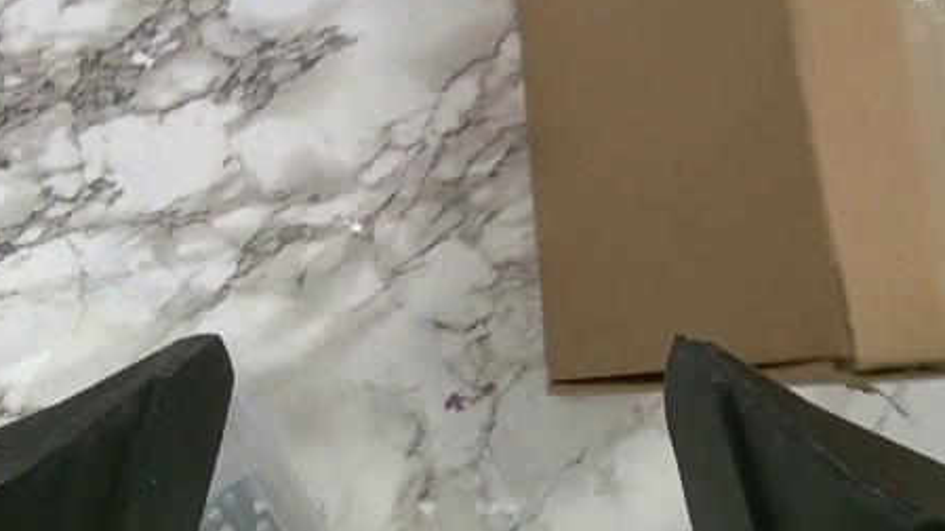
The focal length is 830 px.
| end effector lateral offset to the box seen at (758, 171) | Right: 8.9 centimeters |
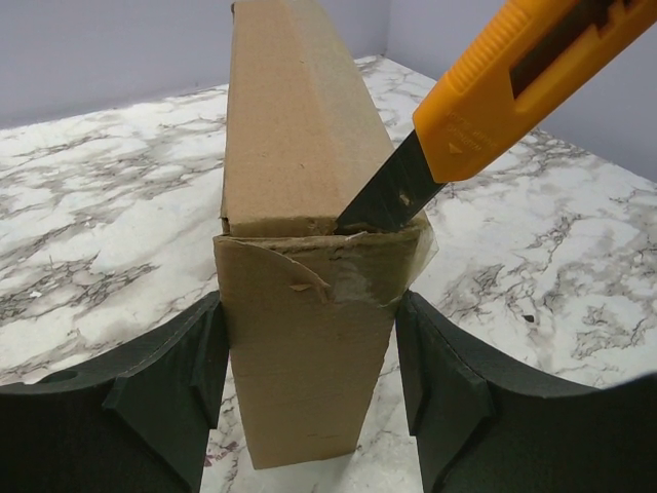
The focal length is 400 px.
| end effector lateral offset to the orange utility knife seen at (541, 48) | Right: 4.7 centimeters |
